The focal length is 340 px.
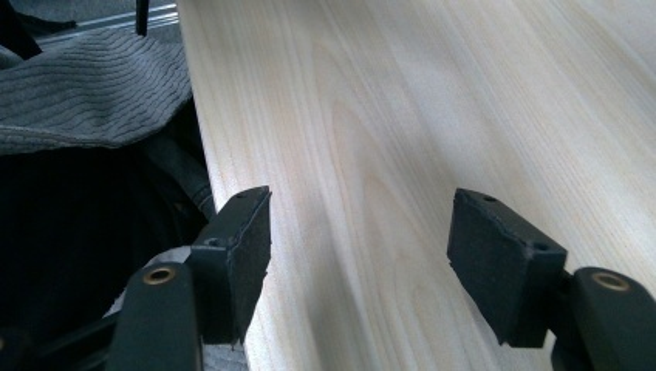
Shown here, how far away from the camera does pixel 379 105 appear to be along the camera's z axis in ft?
0.547

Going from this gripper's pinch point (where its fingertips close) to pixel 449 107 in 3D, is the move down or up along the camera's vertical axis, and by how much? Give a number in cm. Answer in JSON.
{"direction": "up", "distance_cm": 4.5}

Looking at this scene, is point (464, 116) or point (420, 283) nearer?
point (420, 283)

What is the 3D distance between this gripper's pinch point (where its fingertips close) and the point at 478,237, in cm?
4.1

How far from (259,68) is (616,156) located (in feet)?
0.583

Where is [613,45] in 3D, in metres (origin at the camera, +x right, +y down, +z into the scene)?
(0.153, -0.075, 0.179)

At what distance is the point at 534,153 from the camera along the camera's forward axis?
155 millimetres

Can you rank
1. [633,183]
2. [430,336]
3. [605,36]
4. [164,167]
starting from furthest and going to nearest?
[164,167] > [605,36] > [633,183] > [430,336]

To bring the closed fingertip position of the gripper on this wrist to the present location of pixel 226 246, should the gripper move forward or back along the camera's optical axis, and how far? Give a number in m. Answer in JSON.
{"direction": "back", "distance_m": 0.044}

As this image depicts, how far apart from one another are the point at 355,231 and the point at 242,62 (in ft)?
0.354

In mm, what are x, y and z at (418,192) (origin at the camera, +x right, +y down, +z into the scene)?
(40, 3, 149)

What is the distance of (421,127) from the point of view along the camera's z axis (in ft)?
0.531

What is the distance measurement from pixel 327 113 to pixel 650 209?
5.85 inches

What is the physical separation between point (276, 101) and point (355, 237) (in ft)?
0.259

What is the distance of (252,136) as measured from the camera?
0.161 meters

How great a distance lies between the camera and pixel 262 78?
17.4cm

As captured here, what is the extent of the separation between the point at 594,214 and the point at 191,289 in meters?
0.163

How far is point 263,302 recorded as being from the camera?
0.133 meters

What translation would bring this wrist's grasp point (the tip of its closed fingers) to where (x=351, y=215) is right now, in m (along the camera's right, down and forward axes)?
(0.002, 0.007, 0.034)

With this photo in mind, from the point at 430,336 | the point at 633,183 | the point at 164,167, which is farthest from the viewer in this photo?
the point at 164,167

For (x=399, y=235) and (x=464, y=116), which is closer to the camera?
(x=399, y=235)

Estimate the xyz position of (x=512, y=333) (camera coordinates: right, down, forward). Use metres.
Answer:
(0.040, 0.032, 0.071)

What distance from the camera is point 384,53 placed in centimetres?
17.9

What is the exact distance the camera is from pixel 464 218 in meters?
0.090

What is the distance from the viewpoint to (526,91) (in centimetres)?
16.9

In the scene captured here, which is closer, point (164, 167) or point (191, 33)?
point (191, 33)

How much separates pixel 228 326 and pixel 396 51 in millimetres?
160
